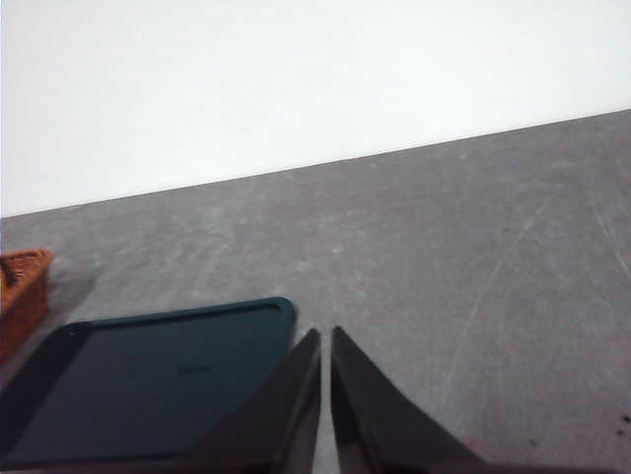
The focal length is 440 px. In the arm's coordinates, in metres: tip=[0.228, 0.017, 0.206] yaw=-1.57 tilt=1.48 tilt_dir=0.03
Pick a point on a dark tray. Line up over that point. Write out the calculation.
Dark tray: pixel (149, 379)
Going straight down, the gripper lands: below the image
Error right in the image ≈ -0.200 m
Error up in the image ≈ 0.196 m
Image right, in the arm's axes = (cos(yaw), sin(yaw)) = (cos(-1.57), sin(-1.57)) = (0.001, -1.000)
Image up, in the arm's axes = (-sin(yaw), cos(yaw)) = (1.000, 0.001)
Move = error right × image right + error up × image up = -0.200 × (0.001, -1.000) + 0.196 × (1.000, 0.001) = (0.196, 0.200) m
New position = tip + move = (0.228, 0.017) + (0.196, 0.200) = (0.424, 0.217) m
Distance to move = √(0.196² + 0.200²) = 0.280 m
Lined up before moving (within 0.02 m)? 0.280 ≥ 0.02, so no
